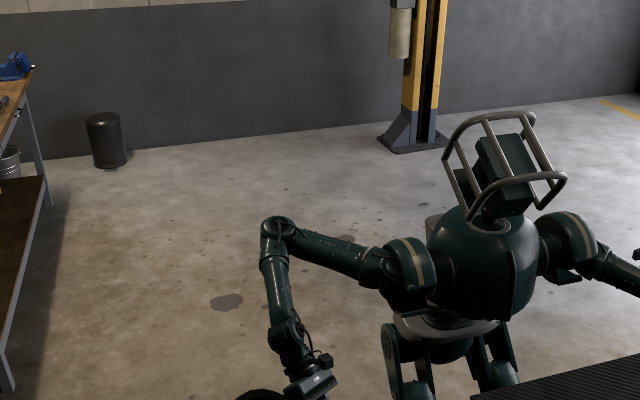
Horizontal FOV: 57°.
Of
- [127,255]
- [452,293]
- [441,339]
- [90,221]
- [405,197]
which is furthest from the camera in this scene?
[405,197]

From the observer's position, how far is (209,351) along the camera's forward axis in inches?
105.14

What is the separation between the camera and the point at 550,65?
17.868 ft

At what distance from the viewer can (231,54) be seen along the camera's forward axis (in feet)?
14.94

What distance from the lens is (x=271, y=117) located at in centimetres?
488.9

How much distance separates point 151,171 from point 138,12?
115.0cm

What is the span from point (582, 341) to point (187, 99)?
3294 millimetres

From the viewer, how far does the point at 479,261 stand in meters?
1.31

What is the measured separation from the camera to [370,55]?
488.7cm

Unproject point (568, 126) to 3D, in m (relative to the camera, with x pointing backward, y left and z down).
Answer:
(-5.089, -2.164, -0.640)

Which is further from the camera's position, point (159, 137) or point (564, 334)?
point (159, 137)

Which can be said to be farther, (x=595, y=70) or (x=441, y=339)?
(x=595, y=70)

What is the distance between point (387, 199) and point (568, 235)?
256.4 centimetres

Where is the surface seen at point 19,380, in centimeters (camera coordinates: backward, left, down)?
(-252.0, 129.6, 77.8)

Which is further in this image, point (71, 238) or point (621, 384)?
point (71, 238)

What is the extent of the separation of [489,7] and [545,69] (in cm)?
90.4

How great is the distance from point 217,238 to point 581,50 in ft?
13.06

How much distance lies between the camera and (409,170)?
4.33 m

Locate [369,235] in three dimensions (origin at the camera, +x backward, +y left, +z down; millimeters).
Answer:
(-3539, -300, 215)

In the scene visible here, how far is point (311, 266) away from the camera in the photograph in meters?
3.26

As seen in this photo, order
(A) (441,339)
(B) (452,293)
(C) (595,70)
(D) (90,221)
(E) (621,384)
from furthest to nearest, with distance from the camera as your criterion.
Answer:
(C) (595,70), (D) (90,221), (A) (441,339), (B) (452,293), (E) (621,384)

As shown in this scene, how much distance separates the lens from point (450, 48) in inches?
199.59

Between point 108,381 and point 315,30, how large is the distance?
3145mm
